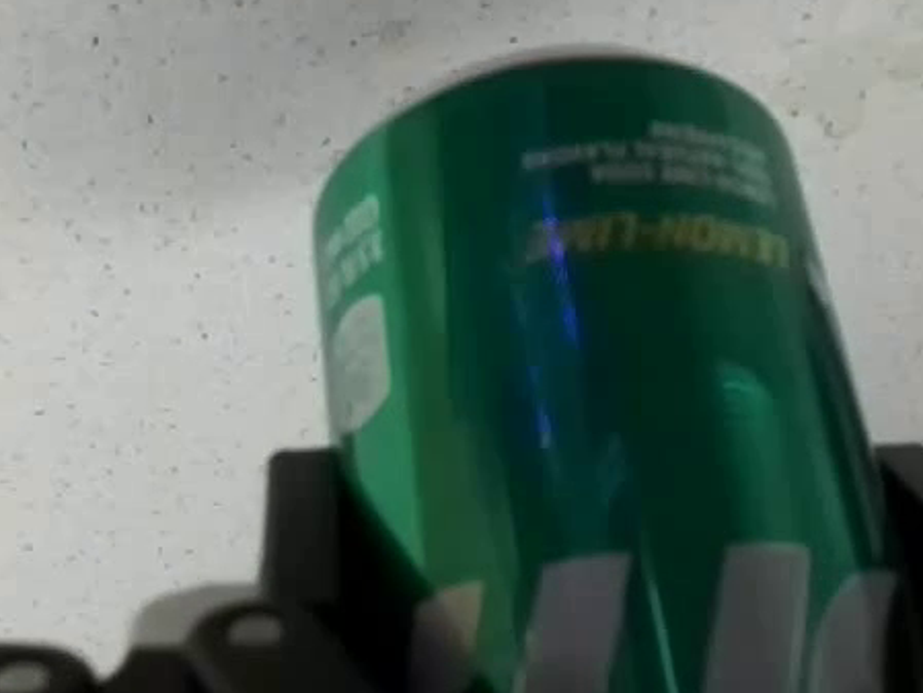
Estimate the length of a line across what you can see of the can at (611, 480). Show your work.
Actual size ~ 4.8 cm
Edges: (383, 543), (861, 411)
Apparent size = sqrt((861 - 383)**2 + (543 - 411)**2) = 496 px
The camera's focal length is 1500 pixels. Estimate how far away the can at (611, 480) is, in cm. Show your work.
Distance = focal length * actual size / apparent size = 1500 * 4.8 / 496 = 14.5 cm
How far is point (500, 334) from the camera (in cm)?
14.1
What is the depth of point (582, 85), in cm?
15.3
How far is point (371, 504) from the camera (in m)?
0.146
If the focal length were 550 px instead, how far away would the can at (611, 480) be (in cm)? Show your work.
Distance = focal length * actual size / apparent size = 550 * 4.8 / 496 = 5.3 cm
